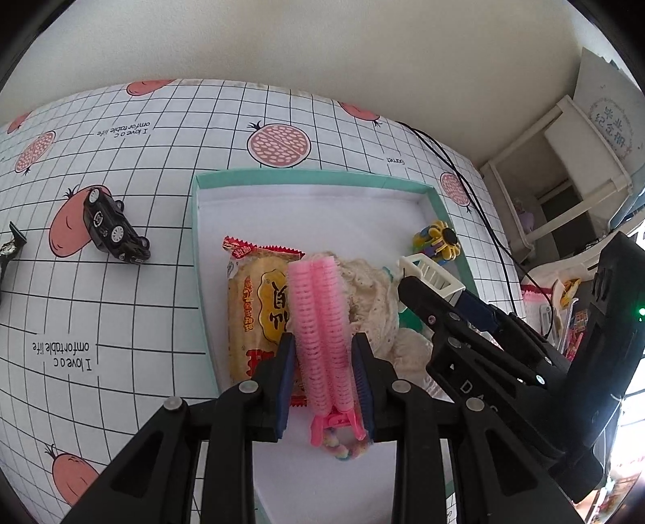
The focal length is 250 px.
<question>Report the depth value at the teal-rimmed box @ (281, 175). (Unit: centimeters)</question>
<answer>roughly 18.1 centimeters</answer>
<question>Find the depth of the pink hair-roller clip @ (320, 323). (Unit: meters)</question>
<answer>roughly 0.114 meters</answer>
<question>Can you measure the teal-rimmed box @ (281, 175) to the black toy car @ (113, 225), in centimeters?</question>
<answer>roughly 12.7 centimeters</answer>
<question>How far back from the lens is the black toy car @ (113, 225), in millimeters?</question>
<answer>roughly 115 millimeters</answer>
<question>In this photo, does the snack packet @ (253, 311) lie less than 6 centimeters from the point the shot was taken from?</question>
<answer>no</answer>
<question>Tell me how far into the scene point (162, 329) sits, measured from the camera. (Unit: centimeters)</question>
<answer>roughly 13.4 centimeters</answer>
